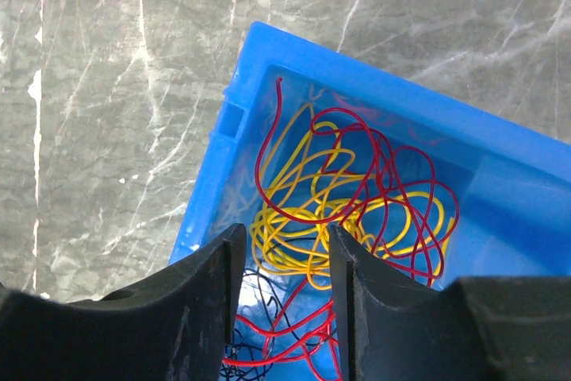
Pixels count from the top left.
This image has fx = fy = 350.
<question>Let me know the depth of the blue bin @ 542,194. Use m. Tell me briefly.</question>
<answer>The camera sees the blue bin @ 542,194 at a depth of 0.151 metres.</answer>
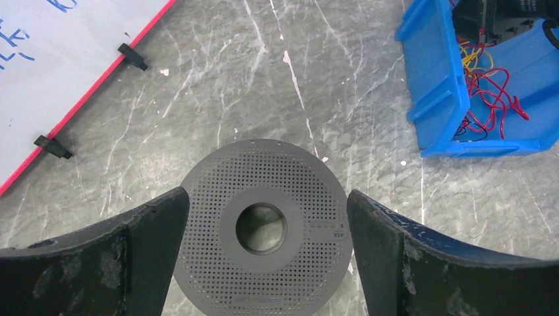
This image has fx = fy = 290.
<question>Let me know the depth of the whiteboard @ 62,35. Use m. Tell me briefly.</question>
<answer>The camera sees the whiteboard @ 62,35 at a depth of 0.325 metres.</answer>
